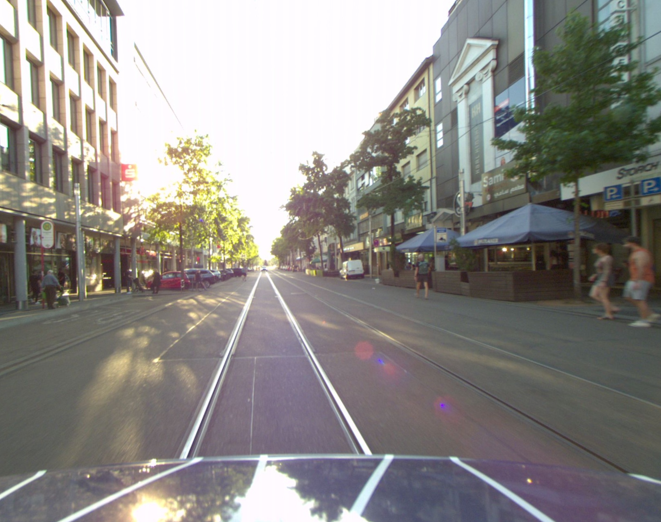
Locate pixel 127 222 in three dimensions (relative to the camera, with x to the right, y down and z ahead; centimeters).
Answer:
(-1441, -276, 2401)

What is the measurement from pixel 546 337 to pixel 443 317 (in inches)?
128

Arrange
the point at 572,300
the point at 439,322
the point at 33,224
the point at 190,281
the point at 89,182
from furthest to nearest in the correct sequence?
the point at 190,281, the point at 89,182, the point at 33,224, the point at 572,300, the point at 439,322

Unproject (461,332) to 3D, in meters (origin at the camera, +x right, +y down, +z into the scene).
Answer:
(2.95, 1.70, 9.44)

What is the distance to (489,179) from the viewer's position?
1939cm

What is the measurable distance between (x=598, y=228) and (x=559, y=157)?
4843 mm

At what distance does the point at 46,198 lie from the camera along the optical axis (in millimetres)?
14505

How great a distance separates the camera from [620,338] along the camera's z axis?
823 centimetres

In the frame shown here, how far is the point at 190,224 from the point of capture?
23406 millimetres

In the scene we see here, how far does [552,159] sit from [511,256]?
14096 millimetres

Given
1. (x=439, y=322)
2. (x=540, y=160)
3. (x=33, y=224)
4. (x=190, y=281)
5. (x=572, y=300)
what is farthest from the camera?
(x=190, y=281)

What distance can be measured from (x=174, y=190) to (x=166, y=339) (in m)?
19.8

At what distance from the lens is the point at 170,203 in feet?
79.9

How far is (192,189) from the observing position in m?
26.3

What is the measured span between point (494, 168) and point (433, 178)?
7858 mm

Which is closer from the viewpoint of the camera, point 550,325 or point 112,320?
point 550,325

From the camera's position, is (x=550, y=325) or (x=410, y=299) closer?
(x=550, y=325)

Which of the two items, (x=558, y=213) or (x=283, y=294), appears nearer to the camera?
(x=558, y=213)

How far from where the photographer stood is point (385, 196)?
26970 mm

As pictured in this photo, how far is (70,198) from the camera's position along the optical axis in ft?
54.1

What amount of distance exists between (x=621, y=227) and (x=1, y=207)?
76.1 feet

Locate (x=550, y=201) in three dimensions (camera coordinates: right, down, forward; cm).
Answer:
(790, -220, 1563)

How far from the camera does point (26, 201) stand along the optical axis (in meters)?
13.1
